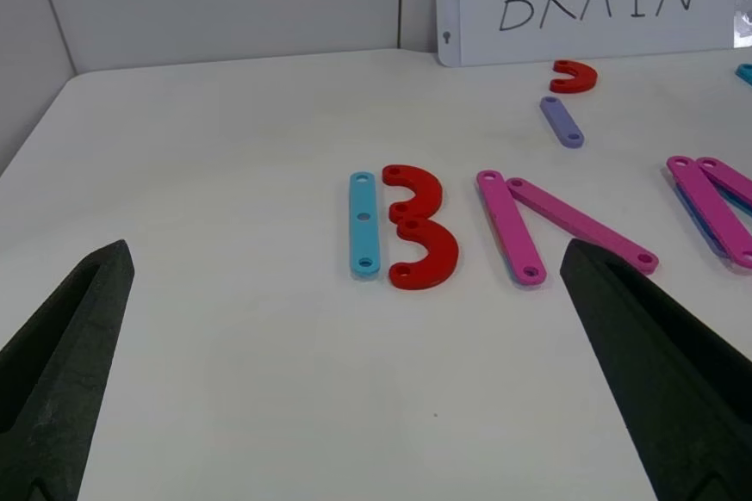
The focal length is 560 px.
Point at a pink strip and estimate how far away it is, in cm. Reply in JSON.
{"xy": [579, 221], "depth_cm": 38.6}
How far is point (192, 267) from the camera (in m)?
0.40
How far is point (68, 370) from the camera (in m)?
0.09
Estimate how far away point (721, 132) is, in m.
0.46
